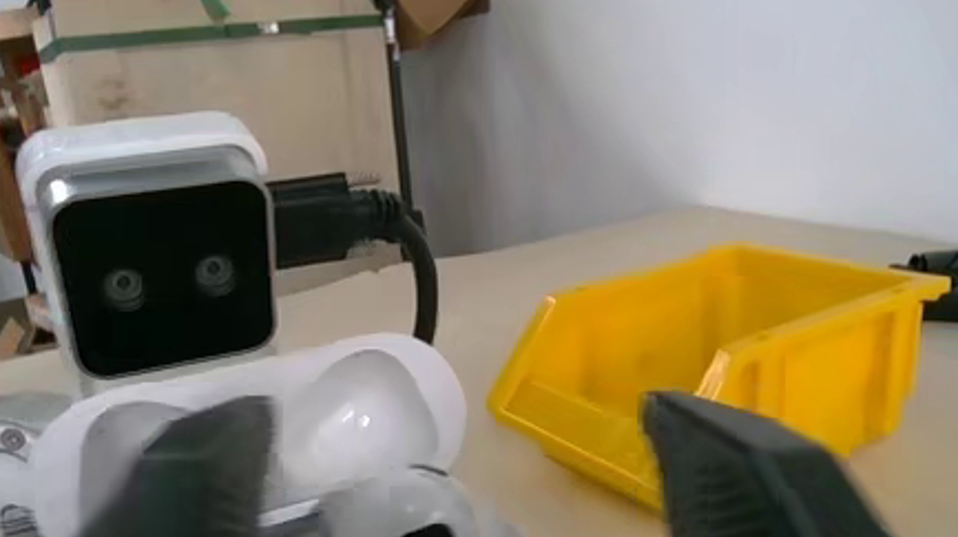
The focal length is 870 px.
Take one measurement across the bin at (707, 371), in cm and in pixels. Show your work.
True size ≈ 19.1 cm
Endpoints: (516, 428), (922, 309)
Size in the image = √((922 − 516)² + (428 − 309)²) = 423 px
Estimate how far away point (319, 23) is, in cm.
102.7
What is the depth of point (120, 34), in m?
0.928
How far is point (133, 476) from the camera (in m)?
0.078
